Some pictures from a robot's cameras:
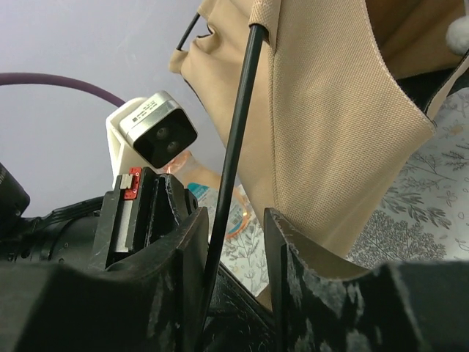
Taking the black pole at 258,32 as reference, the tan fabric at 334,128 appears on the right side in the photo.
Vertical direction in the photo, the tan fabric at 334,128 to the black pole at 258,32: up.
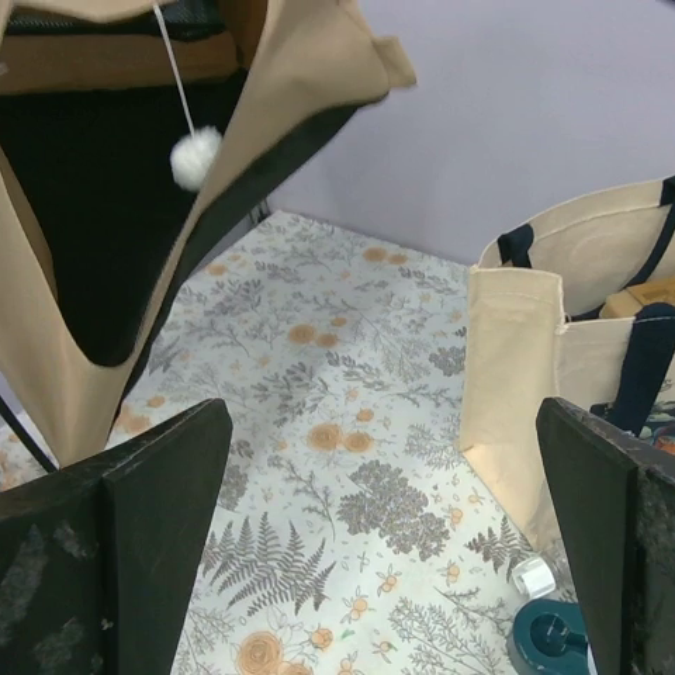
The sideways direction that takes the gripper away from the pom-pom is right.
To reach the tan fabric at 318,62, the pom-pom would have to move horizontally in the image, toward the right.
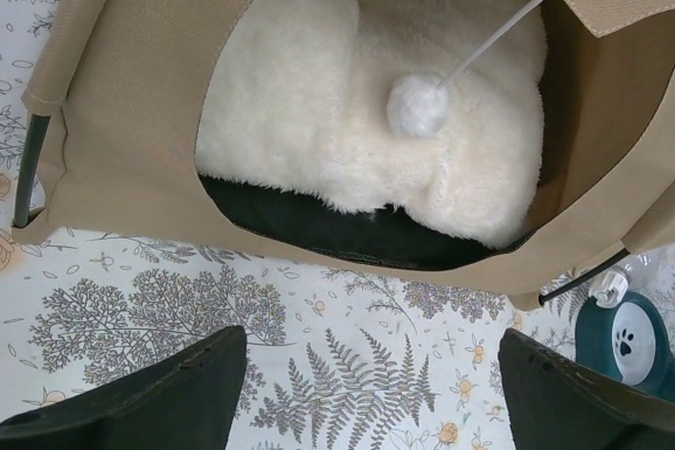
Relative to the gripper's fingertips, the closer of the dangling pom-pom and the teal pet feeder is the dangling pom-pom.
